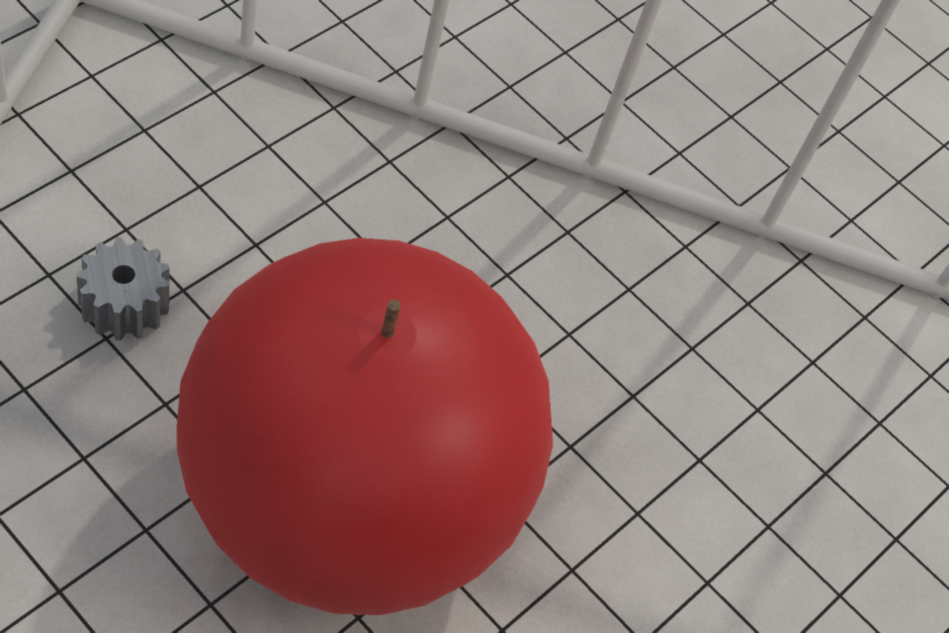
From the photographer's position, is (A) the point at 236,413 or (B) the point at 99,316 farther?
(B) the point at 99,316

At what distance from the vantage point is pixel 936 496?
39.5cm

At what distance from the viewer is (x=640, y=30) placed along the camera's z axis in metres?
0.383

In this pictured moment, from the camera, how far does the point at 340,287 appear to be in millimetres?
310

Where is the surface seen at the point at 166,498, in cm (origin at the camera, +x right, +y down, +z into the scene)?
(-7.2, 4.3, 35.8)

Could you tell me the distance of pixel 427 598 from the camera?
0.320 meters

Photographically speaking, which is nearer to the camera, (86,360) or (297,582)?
(297,582)

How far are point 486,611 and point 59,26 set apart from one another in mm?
201

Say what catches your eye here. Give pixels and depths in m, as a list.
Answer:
- gear [124,289]: 0.372 m

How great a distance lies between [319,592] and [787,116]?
226 millimetres

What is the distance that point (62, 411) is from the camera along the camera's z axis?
1.199 ft

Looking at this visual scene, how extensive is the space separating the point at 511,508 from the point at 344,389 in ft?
0.146

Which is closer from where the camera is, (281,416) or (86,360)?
(281,416)

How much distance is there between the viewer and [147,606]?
0.343 metres

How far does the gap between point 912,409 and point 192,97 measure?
21.3 centimetres

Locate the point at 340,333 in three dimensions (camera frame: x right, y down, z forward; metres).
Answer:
(-0.026, 0.003, 0.303)

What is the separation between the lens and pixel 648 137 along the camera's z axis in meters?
0.445

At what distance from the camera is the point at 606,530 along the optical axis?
373mm
